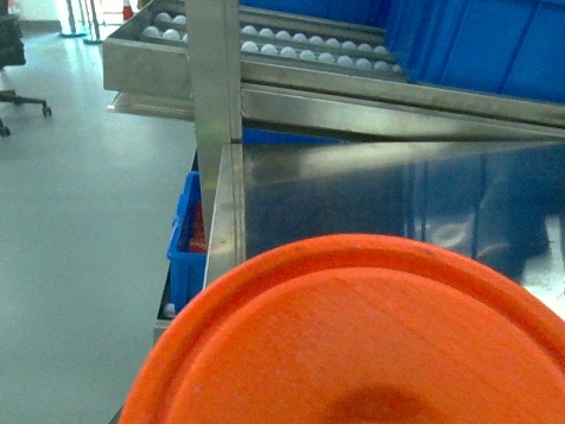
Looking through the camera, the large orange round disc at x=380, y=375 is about 78 mm away.
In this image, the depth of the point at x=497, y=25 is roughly 722 mm.
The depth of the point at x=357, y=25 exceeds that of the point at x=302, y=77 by 436 mm.
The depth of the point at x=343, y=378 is 78 mm.
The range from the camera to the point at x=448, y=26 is 724 mm.
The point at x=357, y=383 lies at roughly 78 mm from the camera.
